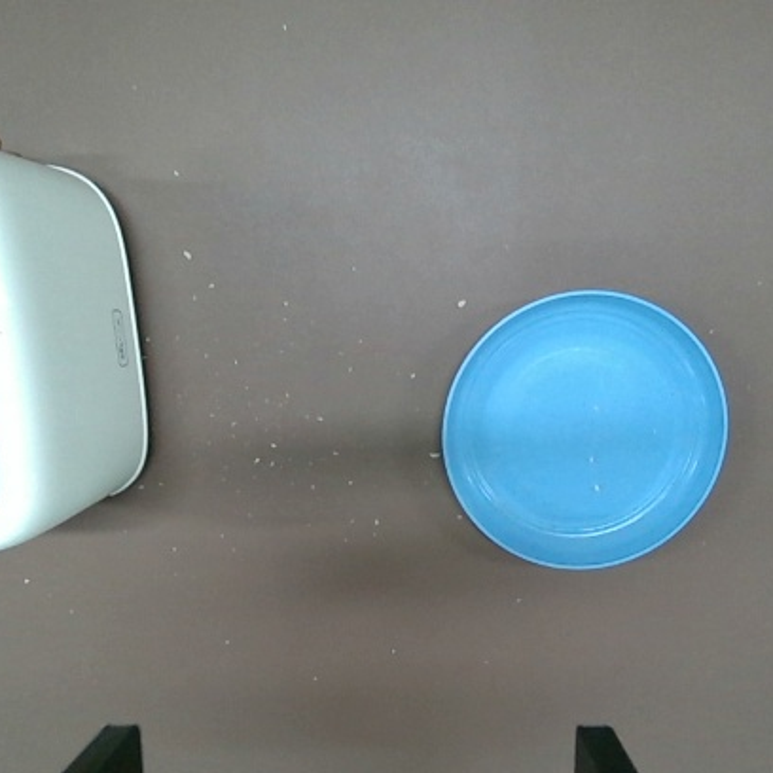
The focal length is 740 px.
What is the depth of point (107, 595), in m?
0.579
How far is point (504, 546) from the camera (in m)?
0.535
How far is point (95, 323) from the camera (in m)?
0.453
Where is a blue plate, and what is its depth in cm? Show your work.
Location: (584, 417)
Endpoints: (444, 429), (726, 429)
Apparent size = 726 - 444 = 282 px
True size: about 19.7 cm
Depth = focal length * true size / apparent size = 740 * 19.7 / 282 = 51.7 cm
